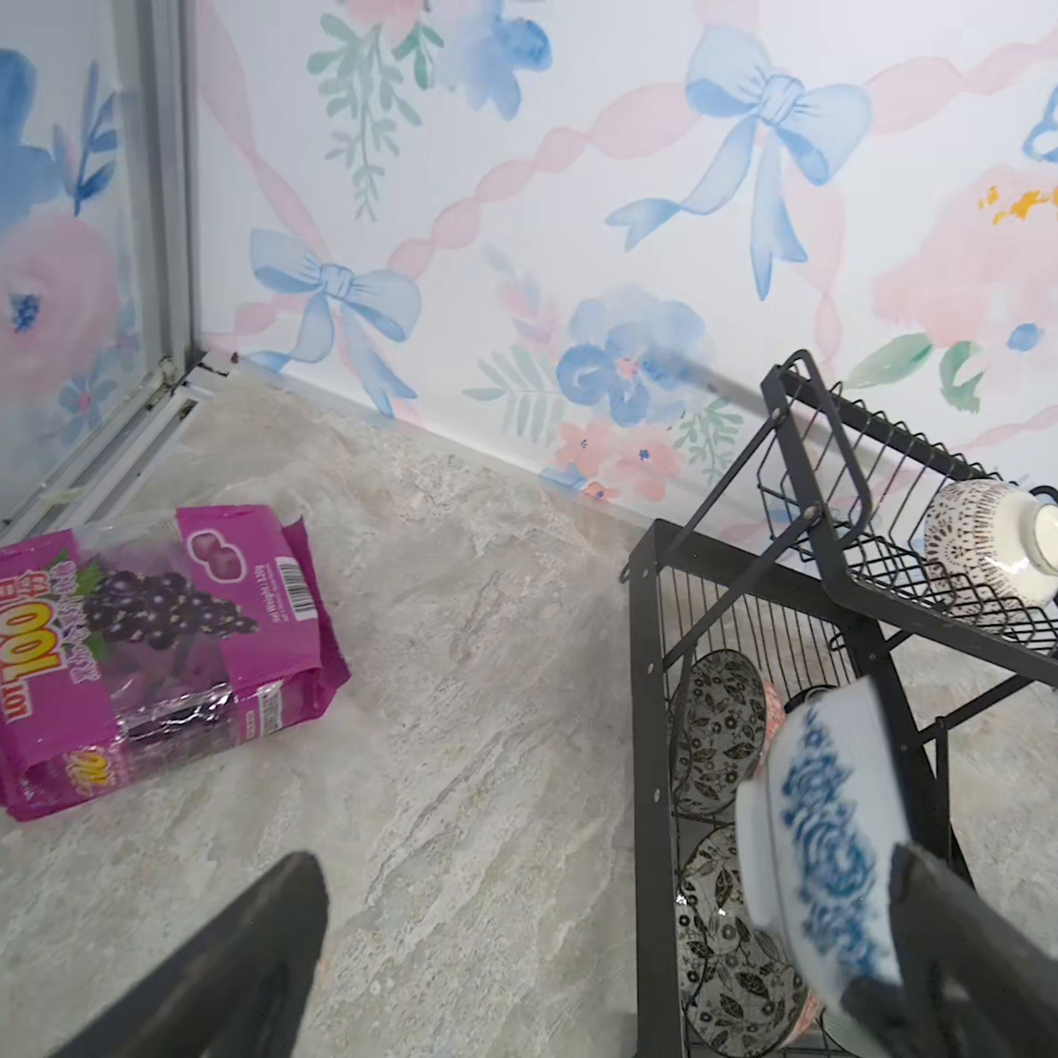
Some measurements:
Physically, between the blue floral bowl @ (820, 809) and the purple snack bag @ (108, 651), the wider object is the purple snack bag.
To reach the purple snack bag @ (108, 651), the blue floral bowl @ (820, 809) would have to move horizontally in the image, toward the left.
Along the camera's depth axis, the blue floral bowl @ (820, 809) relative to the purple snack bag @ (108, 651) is closer.
